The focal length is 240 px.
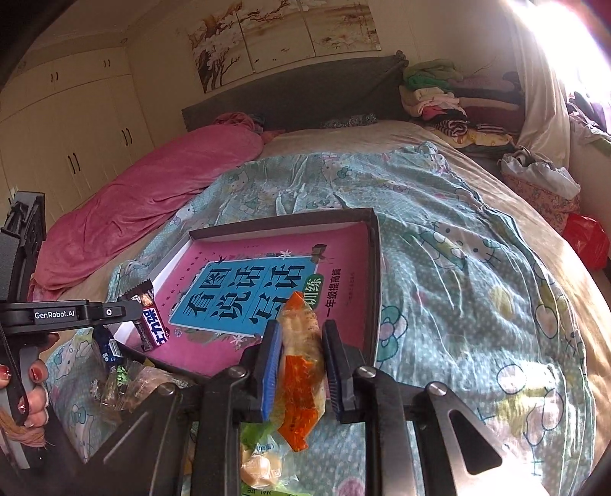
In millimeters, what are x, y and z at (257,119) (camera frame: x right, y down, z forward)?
(-388, -1274, 1703)

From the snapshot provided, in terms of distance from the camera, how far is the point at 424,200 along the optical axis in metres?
0.341

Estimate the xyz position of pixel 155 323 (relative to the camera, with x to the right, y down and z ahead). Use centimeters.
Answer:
(-15.6, 5.9, 20.7)

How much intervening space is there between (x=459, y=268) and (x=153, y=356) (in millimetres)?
328

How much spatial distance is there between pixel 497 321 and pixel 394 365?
10.2 cm

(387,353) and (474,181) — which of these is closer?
(387,353)

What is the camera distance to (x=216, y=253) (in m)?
0.338

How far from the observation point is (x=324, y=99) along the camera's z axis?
152.7 cm

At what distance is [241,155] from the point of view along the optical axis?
0.916 meters

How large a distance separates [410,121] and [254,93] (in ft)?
4.455

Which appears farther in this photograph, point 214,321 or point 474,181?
point 474,181

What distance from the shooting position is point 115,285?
34.1 centimetres

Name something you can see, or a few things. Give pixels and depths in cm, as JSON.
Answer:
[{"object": "orange snack packet", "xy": [299, 366], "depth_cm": 10.1}]

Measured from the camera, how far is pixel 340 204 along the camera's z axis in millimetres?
385

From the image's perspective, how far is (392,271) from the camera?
0.223 m

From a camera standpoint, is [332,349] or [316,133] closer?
[332,349]

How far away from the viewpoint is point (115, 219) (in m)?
0.518

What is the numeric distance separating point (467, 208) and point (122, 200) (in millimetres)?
868
